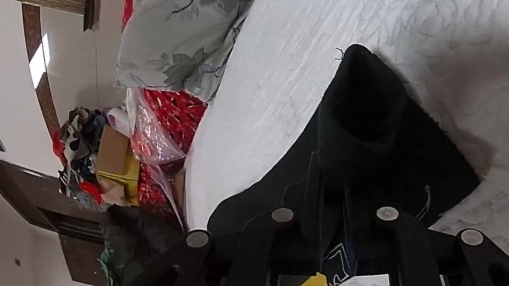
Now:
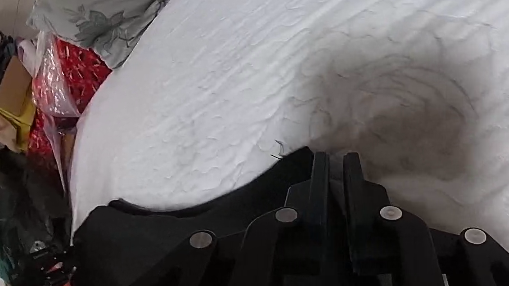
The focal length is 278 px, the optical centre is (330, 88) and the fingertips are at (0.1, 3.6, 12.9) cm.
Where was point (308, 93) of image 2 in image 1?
[371, 29]
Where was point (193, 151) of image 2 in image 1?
[296, 118]
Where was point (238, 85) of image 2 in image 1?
[320, 51]
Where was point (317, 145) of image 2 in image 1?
[387, 61]
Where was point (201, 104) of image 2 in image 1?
[294, 81]
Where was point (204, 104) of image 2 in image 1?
[296, 80]
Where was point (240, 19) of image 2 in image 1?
[307, 6]
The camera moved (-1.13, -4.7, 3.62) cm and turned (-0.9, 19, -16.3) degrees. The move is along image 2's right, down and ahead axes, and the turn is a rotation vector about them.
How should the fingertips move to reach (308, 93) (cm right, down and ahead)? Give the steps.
In image 1: (371, 29)
Lens distortion: small
Corrected for the turn = (371, 29) rotated by (0.9, -19, 16.3) degrees = (295, 25)
Shift in y = 25 - 93 = -68 px
Pixels from centre = 25 - 88 = -63 px
Depth = (focal length · move down - pixels from centre · move ahead) / shift = (278 · (-4.7) - (-63) · 3.62) / (-68) = (-1306.6 - (-228.06)) / (-68) = -1078.54 / (-68) = 15.9 cm
Right of the camera = (x - centre x) · depth / focal length = (308 - 330) · 15.9 / 278 = -1.3 cm
Down from the camera = (y - centre y) · depth / focal length = (93 - 88) · 15.9 / 278 = 0.3 cm
Offset = (right, down, depth) - fingertips = (-1.3, 0.3, 15.9) - (0.1, 3.6, 12.9) = (-1.4, -3.3, 3.0) cm
Between the fingers? no
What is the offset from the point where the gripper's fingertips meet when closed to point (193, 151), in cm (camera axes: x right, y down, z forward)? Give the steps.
In image 1: (296, 118)
Lens distortion: too large to triangulate
Depth ≈ 19.8 cm
Right of the camera ≈ -10.9 cm
Down from the camera ≈ 5.1 cm
Offset = (right, down, depth) - fingertips = (-10.9, 5.1, 19.8) - (0.1, 3.6, 12.9) = (-11.0, 1.5, 6.9) cm
Between the fingers? no
